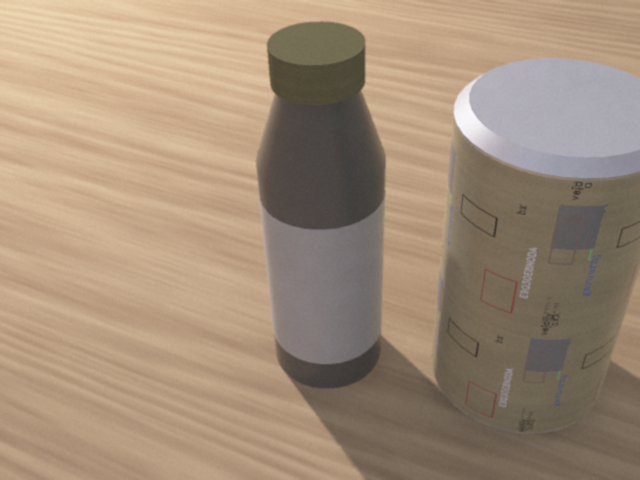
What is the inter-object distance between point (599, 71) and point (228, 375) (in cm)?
17.9

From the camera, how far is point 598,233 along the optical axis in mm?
215

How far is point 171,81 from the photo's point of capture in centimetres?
50.0

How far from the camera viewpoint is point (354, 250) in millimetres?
256

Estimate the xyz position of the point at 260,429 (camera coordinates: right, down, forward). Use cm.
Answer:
(-2.3, 7.2, 28.5)

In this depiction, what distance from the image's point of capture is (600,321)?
24.2 centimetres

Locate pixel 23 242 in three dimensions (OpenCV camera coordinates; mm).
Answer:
(-148, 1, 376)

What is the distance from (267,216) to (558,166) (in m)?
0.098

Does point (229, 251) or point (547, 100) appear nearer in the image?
point (547, 100)

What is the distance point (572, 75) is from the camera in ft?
0.778

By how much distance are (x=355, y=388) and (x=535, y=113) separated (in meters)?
0.133

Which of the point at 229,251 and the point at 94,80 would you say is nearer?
the point at 229,251

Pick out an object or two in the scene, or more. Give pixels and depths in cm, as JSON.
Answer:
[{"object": "can", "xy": [537, 241], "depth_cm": 21.9}]

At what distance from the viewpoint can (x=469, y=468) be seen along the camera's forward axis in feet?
0.885

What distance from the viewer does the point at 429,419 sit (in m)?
0.286

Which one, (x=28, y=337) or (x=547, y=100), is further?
(x=28, y=337)

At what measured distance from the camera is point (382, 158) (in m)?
0.249

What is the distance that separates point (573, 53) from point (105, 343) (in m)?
0.366
